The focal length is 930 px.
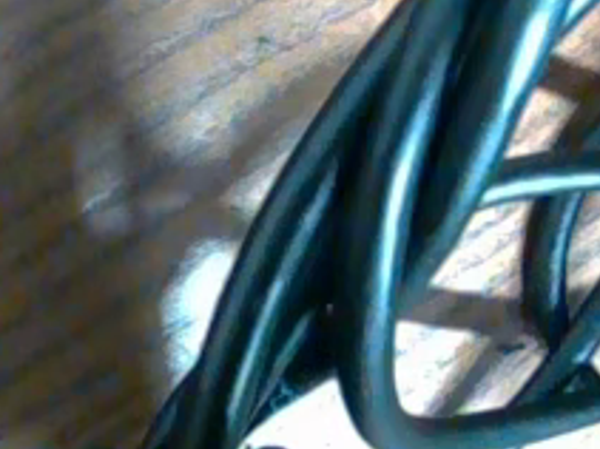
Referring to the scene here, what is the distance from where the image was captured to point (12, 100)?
0.09m

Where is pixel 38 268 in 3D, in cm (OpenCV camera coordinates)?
(-2.8, 0.5, 9.8)

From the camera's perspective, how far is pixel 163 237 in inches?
4.07

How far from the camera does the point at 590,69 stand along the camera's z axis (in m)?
0.13

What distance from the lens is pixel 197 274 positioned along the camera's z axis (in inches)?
4.17

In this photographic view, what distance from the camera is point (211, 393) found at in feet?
0.27

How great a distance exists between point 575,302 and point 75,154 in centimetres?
7.1

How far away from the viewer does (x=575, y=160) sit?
10.6 cm

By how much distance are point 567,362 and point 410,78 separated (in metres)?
0.06

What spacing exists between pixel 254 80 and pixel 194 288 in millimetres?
25

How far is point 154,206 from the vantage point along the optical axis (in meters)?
0.10

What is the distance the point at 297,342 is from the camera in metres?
0.09

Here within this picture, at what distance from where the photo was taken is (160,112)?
10.1 centimetres

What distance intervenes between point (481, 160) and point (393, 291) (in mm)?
13

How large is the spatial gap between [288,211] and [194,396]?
0.02 m

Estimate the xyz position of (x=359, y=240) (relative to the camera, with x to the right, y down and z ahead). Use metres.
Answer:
(0.005, 0.001, 0.078)

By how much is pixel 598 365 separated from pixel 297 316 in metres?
0.06

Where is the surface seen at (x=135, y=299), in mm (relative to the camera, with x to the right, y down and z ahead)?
(-19, 8, 103)
